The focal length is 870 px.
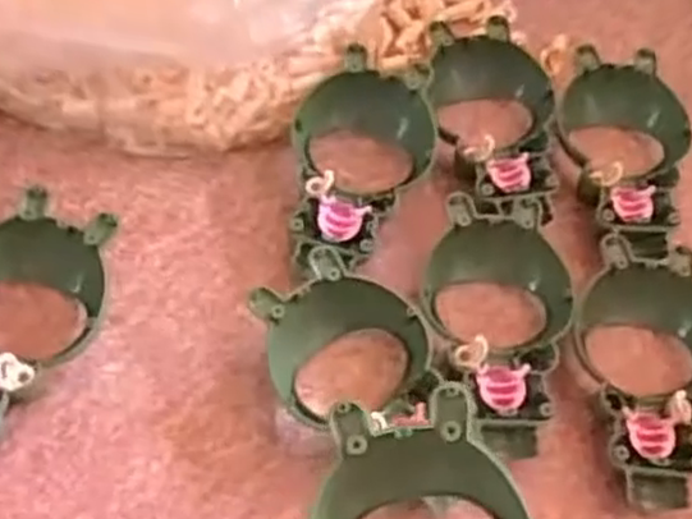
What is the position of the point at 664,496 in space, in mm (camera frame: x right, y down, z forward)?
(116, 87, 311)

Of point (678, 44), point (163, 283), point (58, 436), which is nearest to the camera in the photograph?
point (58, 436)

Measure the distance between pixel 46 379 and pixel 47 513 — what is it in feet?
0.161

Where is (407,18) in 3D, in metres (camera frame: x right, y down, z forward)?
(0.030, -0.118, 0.423)

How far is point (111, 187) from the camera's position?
1.193ft

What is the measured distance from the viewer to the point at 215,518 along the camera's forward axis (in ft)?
1.005

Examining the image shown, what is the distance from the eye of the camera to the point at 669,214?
36.3 cm

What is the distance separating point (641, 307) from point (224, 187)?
0.594 ft

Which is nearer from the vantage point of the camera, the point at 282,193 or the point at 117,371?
the point at 117,371

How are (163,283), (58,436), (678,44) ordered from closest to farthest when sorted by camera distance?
1. (58,436)
2. (163,283)
3. (678,44)

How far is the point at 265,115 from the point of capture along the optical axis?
0.374 metres

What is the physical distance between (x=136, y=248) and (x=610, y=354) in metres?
0.198

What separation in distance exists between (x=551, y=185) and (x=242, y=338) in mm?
145

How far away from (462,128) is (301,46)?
8.4 cm

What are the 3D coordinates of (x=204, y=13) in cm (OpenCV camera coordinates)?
(-5.2, -9.1, 32.2)

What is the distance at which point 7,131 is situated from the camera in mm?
378

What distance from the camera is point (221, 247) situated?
35.8 centimetres

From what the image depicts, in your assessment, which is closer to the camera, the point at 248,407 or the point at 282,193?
the point at 248,407

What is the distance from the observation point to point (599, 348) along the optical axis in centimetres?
34.9

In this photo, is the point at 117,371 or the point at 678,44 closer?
the point at 117,371

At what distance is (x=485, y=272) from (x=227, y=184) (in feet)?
0.378

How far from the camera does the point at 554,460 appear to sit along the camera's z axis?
0.330 metres

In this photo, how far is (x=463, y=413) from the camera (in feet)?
0.767
